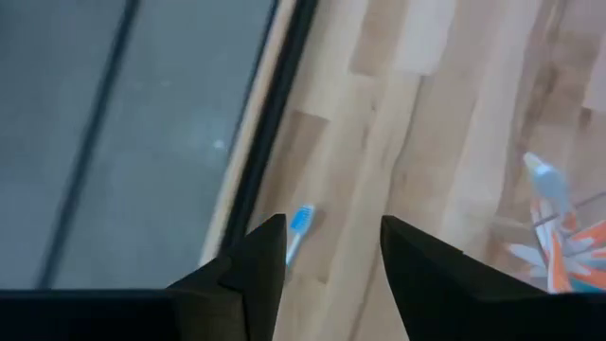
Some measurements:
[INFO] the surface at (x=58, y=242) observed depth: 4.6 feet.
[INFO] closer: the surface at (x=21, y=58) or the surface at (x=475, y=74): The surface at (x=475, y=74).
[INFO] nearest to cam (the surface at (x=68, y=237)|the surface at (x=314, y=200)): The surface at (x=314, y=200).
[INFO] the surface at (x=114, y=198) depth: 4.5 feet.
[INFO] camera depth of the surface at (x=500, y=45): 1.0 feet.
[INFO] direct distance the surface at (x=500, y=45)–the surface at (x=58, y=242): 5.9 feet.
